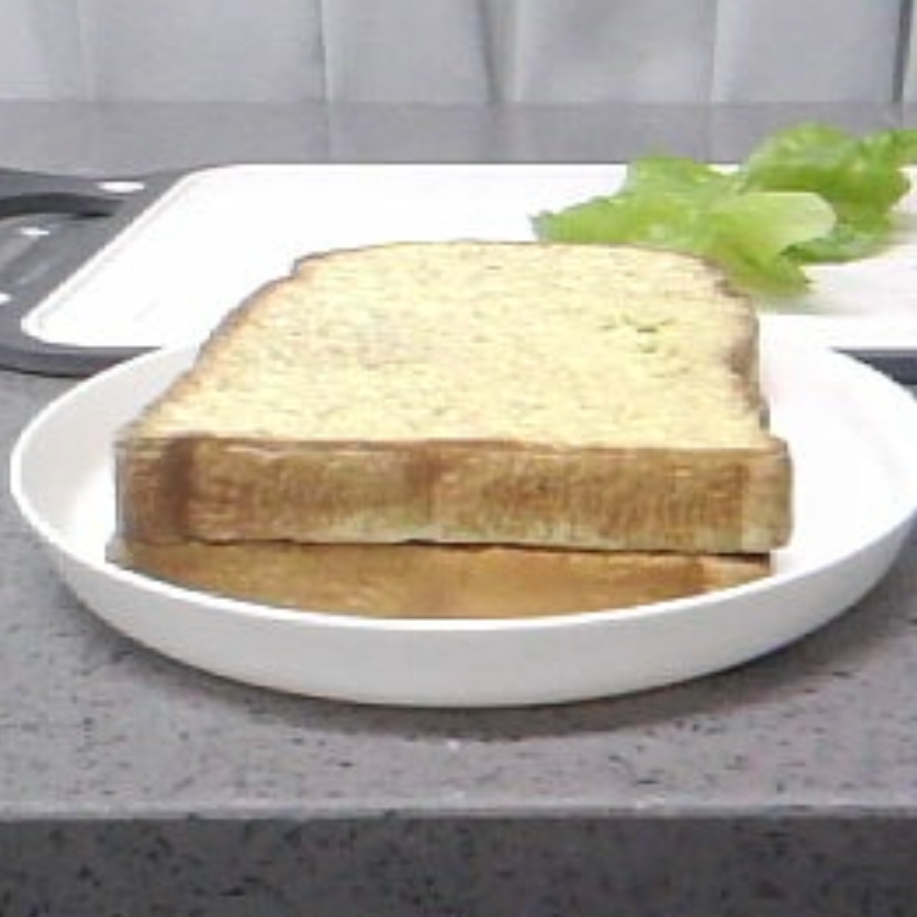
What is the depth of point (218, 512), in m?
0.293
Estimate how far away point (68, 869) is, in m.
0.262
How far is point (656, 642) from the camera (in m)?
0.274
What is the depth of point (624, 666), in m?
0.275
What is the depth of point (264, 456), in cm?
28.9
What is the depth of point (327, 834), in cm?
26.0
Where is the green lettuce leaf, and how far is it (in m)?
(831, 190), 0.537 m
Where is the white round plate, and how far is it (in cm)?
(862, 460), 37.2 cm
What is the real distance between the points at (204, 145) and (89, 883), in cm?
65.4
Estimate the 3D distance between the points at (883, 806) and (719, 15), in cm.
66.3
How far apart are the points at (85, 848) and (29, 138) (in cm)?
68.4
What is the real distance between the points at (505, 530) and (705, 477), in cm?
3.5
